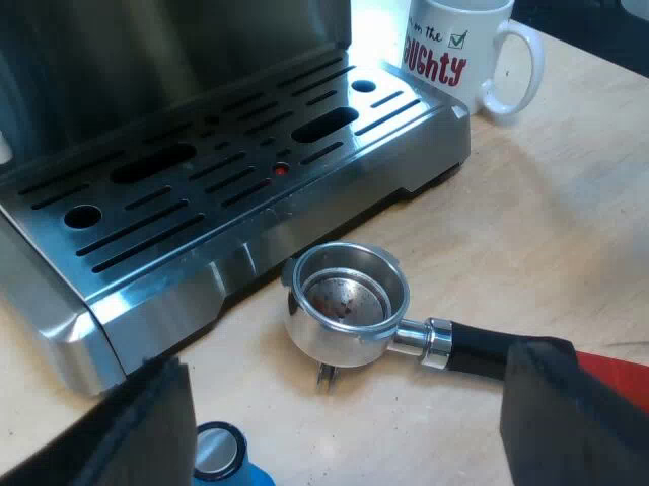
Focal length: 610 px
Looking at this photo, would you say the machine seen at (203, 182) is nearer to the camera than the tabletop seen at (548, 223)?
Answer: yes
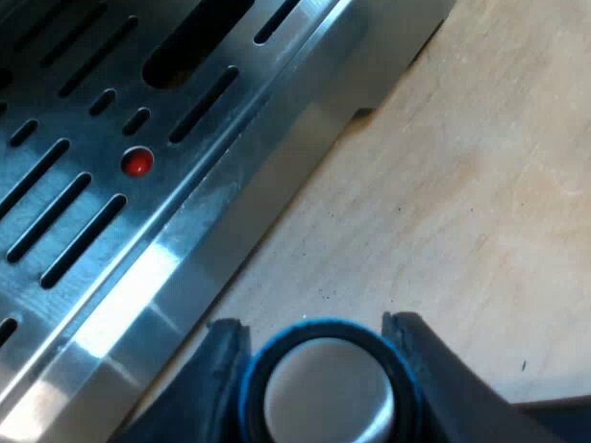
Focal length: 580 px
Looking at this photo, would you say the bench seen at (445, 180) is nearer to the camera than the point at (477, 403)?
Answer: no
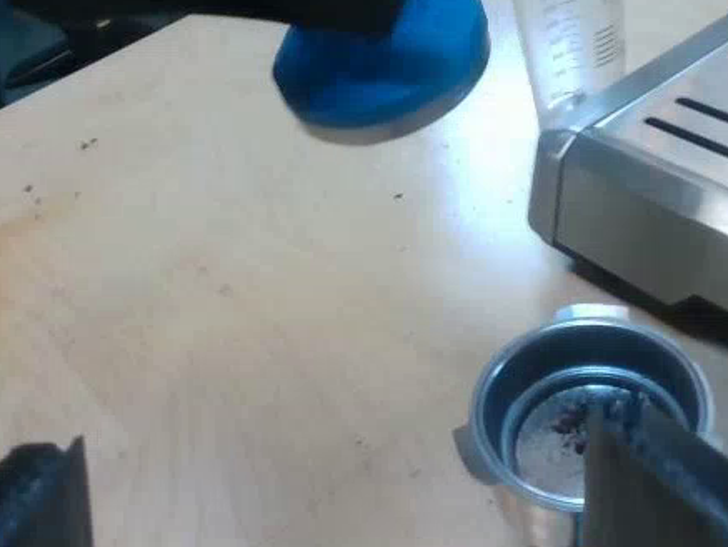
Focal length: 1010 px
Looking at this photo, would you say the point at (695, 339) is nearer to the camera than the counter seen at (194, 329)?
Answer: yes
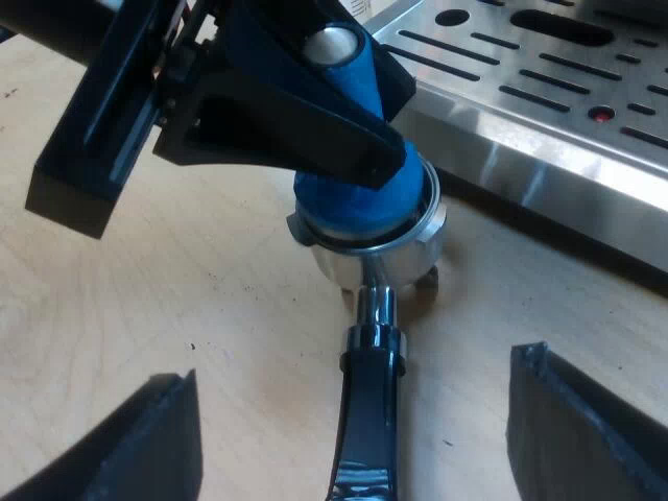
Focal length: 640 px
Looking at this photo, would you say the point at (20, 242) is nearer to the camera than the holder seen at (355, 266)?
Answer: no
